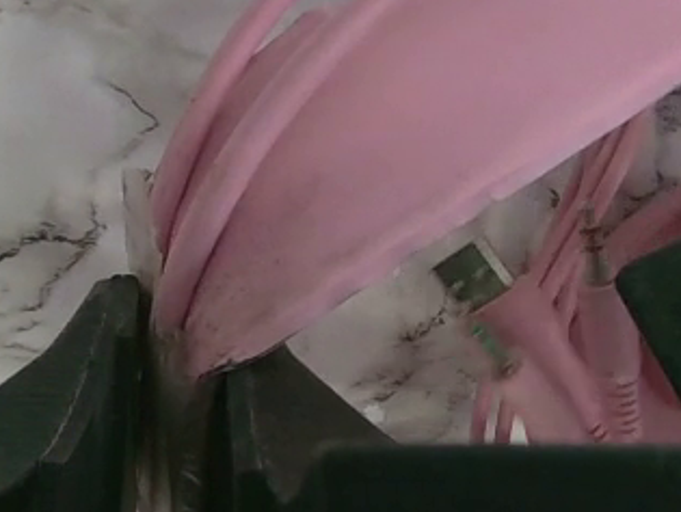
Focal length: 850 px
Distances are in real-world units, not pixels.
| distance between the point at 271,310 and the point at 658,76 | 5.6 centimetres |
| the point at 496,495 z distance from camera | 3.4 centimetres |
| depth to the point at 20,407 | 8.5 centimetres |
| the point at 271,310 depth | 10.6 centimetres |
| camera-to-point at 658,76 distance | 11.0 centimetres |
